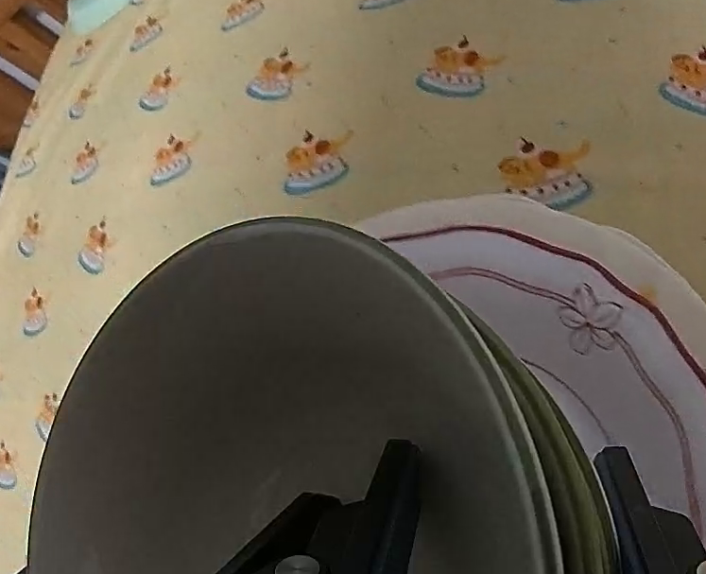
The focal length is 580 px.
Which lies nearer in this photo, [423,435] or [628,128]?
[423,435]

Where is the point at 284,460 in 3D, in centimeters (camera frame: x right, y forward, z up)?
(-1.8, 13.5, -4.0)

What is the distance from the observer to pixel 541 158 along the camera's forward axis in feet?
0.743

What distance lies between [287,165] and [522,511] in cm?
25.2

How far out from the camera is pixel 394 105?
274 mm

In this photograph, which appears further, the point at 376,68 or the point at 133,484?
the point at 376,68

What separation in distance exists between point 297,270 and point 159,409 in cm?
5.5

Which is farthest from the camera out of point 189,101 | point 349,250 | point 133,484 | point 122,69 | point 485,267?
point 122,69

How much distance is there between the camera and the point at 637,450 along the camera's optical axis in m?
0.141

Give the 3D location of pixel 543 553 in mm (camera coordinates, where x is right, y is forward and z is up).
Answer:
(22, 63, -33)

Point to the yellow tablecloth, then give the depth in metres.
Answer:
[602,64], 0.225 metres

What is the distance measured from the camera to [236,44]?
14.05 inches

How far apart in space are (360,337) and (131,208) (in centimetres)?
29.8

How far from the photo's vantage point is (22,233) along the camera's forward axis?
440 millimetres

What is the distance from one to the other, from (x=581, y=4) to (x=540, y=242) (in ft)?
0.505

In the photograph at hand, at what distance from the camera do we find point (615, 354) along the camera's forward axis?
14.8 cm

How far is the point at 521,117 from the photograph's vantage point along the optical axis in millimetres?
237

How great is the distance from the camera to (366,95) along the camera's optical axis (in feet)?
0.933
